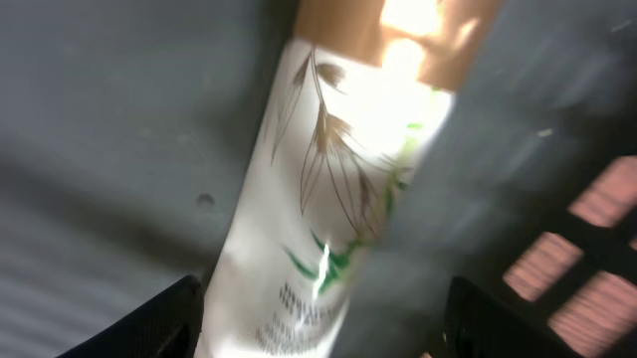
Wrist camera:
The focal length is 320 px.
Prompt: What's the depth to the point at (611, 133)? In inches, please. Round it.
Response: The depth is 5 in.

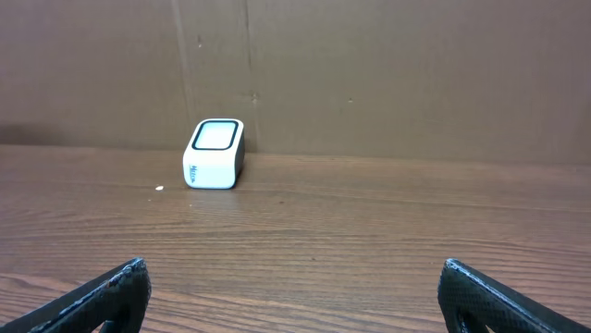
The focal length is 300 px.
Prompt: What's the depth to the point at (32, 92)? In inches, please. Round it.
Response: The depth is 27 in.

